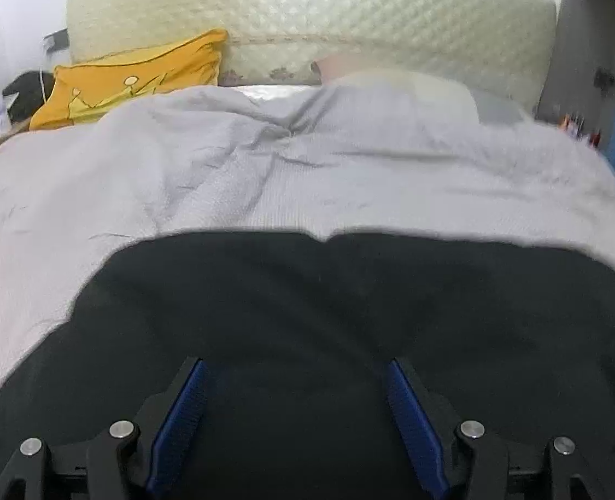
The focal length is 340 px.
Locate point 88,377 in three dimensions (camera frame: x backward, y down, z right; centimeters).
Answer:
(-11.5, 5.3, -9.4)

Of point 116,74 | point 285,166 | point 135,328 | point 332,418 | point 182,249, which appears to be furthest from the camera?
point 116,74

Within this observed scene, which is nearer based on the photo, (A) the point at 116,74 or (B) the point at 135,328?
(B) the point at 135,328

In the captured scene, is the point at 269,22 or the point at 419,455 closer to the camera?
the point at 419,455

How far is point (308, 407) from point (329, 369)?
1.9 centimetres

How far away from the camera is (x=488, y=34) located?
0.850 metres

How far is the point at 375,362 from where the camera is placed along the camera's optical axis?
0.129 metres

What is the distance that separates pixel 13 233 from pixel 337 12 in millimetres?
1023

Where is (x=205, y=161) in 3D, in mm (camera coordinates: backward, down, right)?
(-491, -137, -154)

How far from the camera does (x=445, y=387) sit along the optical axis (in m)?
0.119

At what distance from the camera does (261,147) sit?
0.534 m

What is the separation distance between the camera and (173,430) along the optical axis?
0.077m

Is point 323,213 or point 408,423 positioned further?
point 323,213

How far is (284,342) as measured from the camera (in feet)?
0.444

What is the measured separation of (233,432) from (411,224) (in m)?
0.397

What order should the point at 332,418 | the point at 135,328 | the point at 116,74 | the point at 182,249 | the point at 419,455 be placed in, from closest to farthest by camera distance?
1. the point at 419,455
2. the point at 332,418
3. the point at 135,328
4. the point at 182,249
5. the point at 116,74

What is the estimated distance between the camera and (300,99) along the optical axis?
1.905ft

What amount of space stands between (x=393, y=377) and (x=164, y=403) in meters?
0.076

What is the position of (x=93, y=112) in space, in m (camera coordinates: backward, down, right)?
(-0.718, -0.378, -0.562)

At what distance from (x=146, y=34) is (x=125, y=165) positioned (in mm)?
738

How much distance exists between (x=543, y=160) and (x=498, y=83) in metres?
0.545

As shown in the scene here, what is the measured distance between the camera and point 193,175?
471 mm

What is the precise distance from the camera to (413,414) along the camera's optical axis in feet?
0.288
